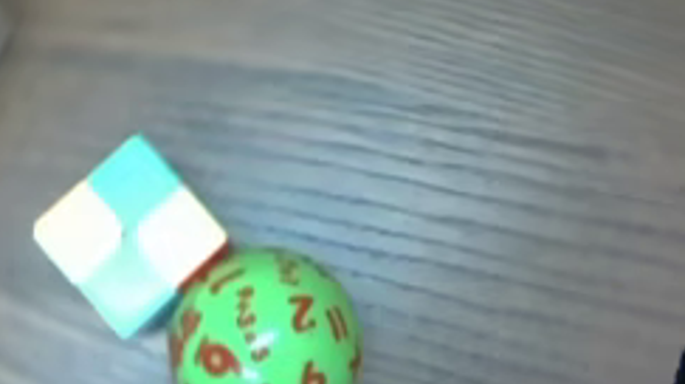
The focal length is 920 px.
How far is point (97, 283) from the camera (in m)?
0.314
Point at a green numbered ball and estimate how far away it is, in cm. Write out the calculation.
Location: (263, 334)
Endpoints: (170, 345), (359, 345)
Apparent size = 359 - 170 = 189 px
True size: about 6.2 cm
Distance from the camera = focal length * true size / apparent size = 920 * 6.2 / 189 = 30.2 cm
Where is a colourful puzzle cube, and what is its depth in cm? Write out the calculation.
Location: (131, 235)
Endpoints: (76, 287), (187, 187)
Apparent size = sqrt((187 - 76)^2 + (287 - 187)^2) = 149 px
True size: about 5.1 cm
Distance from the camera = focal length * true size / apparent size = 920 * 5.1 / 149 = 31.5 cm
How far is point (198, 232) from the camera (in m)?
0.316
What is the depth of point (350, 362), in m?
0.300
